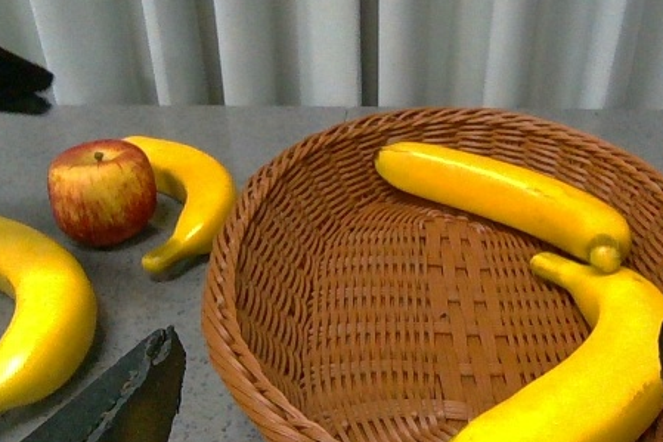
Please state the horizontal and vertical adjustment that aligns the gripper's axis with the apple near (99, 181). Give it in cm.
17.3 to the left; 10.2 down
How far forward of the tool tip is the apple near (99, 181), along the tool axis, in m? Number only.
0.259
